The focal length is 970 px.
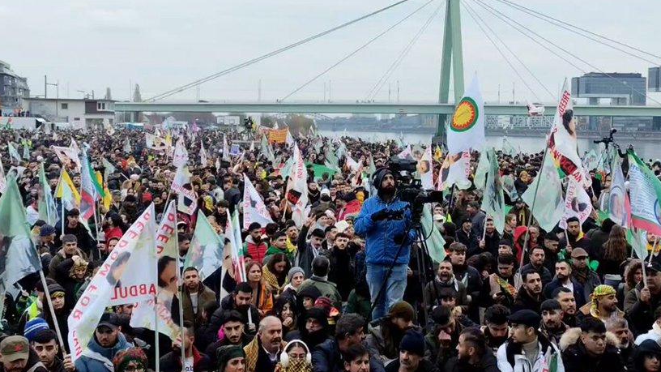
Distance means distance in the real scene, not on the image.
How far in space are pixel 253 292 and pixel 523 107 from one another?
5635cm

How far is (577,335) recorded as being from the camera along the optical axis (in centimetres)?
568

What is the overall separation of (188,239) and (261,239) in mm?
970

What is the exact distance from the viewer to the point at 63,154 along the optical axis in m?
18.7

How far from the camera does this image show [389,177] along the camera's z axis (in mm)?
6897

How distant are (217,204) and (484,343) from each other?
8158 millimetres

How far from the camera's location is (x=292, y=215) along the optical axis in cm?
1368

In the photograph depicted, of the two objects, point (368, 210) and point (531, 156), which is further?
point (531, 156)

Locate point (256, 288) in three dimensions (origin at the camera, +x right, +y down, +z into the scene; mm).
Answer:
(-594, 825, 7804)

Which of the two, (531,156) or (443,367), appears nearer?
(443,367)

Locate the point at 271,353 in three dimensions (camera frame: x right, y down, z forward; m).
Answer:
(-0.36, 1.03, 6.00)

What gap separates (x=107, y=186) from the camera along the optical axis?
1771 centimetres

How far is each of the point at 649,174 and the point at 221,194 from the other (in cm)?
778

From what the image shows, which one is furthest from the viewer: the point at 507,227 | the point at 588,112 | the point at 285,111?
the point at 285,111

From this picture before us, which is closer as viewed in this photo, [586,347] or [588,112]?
[586,347]

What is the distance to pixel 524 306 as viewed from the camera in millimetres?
7593

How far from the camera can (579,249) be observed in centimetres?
844

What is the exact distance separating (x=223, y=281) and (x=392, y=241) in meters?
1.65

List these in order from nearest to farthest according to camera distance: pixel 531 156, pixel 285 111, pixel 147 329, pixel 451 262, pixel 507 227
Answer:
pixel 147 329 < pixel 451 262 < pixel 507 227 < pixel 531 156 < pixel 285 111

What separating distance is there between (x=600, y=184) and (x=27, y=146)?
1755 centimetres

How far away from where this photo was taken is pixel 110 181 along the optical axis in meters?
19.6

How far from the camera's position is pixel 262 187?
15.9 m

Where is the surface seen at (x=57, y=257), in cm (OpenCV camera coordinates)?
(-238, 62, 853)
